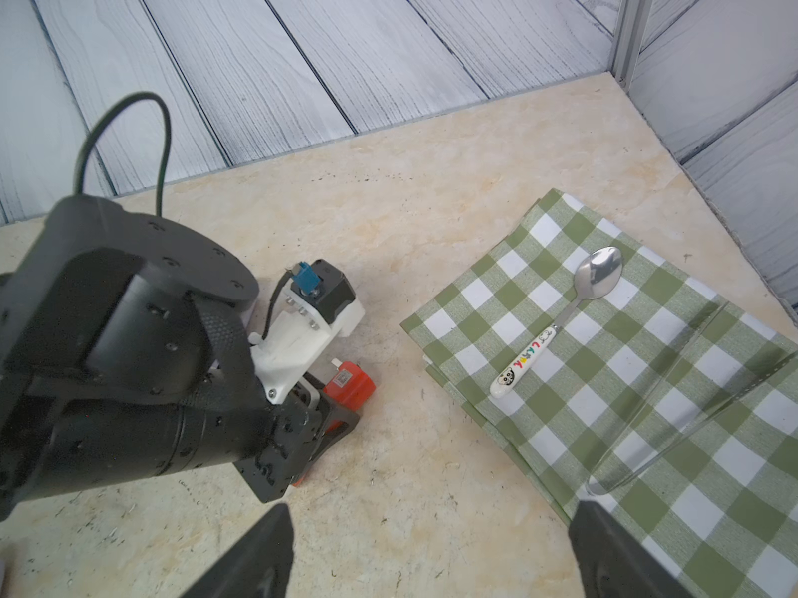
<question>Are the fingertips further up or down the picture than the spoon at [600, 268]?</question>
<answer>down</answer>
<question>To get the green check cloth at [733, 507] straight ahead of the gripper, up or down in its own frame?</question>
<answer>down</answer>
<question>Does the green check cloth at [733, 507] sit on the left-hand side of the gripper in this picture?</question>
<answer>nope</answer>
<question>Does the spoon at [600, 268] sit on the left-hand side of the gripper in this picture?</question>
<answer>nope</answer>
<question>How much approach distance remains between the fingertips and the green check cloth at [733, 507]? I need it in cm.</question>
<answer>9.0 centimetres</answer>
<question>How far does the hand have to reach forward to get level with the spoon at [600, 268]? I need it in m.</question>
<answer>0.231 metres</answer>
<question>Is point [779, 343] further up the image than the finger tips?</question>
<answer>yep</answer>
